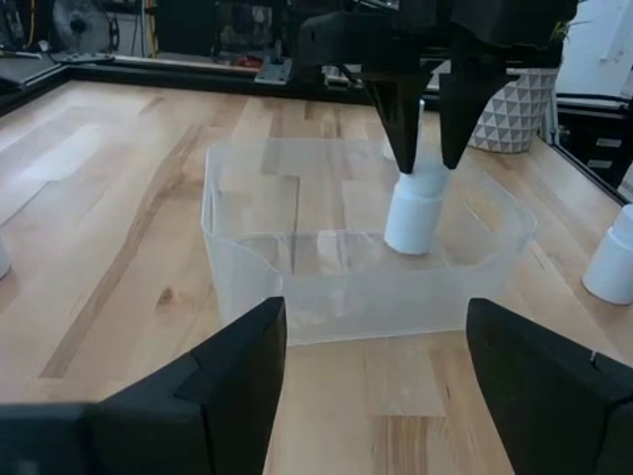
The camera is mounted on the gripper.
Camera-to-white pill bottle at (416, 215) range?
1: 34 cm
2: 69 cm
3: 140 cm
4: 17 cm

1

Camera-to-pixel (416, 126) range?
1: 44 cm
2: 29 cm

2

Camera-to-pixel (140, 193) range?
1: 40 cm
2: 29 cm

1

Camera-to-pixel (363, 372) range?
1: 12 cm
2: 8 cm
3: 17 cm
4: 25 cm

4

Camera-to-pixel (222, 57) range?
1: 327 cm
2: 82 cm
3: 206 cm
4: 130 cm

1

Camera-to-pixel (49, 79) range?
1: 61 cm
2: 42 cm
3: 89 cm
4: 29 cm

1

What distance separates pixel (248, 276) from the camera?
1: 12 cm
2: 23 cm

2

